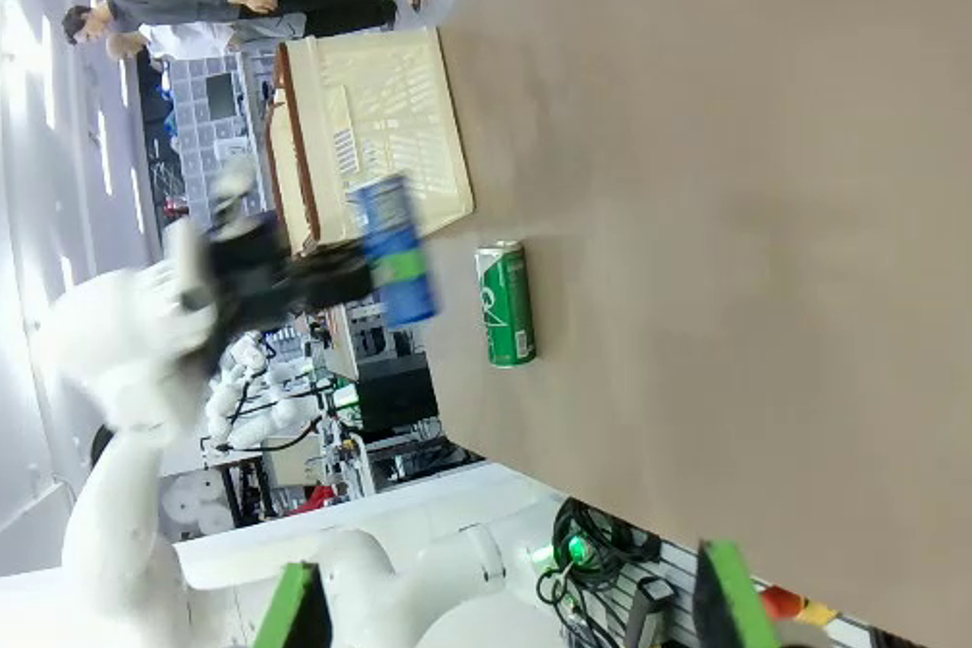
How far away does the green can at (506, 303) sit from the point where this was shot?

72.3 cm

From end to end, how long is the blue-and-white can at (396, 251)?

12.6 cm

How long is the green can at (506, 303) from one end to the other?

13.6 cm

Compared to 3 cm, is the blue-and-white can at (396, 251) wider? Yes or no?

yes

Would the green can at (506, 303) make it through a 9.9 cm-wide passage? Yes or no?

yes

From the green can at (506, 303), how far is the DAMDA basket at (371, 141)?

26.0 cm

